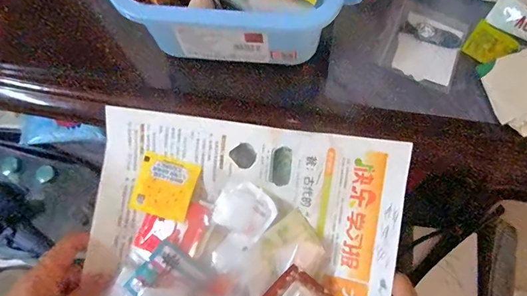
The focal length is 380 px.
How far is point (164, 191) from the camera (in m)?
0.41
